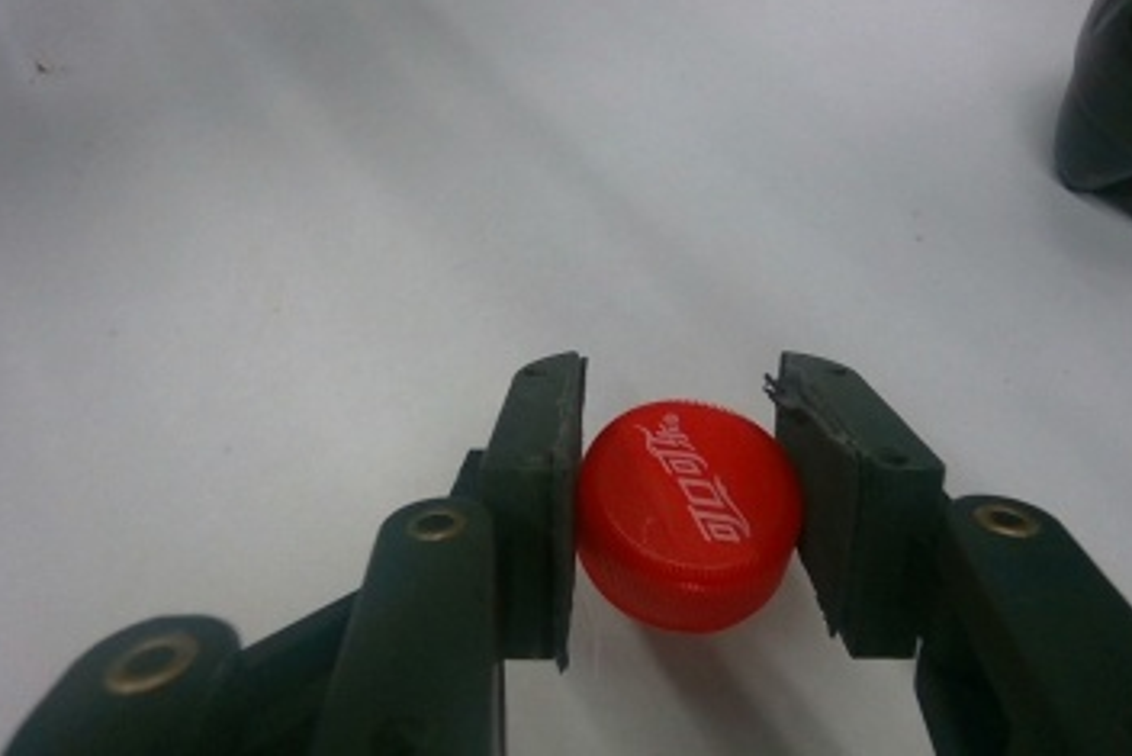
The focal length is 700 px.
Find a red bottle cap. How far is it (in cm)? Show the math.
Pixel: (686, 516)
Opposite edges: (689, 403), (689, 632)
Size in pixels = 632 - 403 = 229 px
Real size ≈ 2.5 cm
Depth = focal length * real size / size in pixels = 700 * 2.5 / 229 = 7.6 cm
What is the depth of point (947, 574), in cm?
6.4
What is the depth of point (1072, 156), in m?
0.141
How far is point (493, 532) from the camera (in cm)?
6.5
